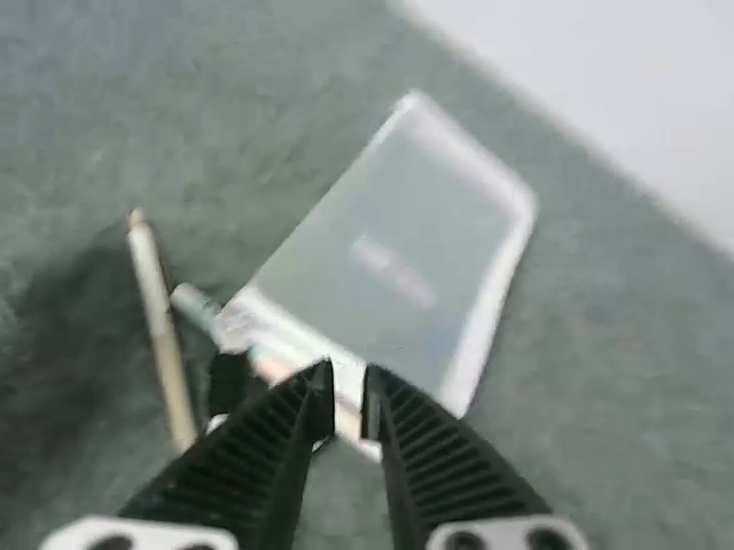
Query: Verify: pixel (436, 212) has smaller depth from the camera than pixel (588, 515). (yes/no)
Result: No
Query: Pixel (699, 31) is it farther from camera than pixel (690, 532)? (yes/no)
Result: Yes
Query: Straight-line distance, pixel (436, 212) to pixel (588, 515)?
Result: 8.8in
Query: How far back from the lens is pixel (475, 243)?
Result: 15.3in
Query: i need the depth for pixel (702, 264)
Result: 17.1in
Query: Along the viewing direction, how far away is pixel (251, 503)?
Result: 3.3in
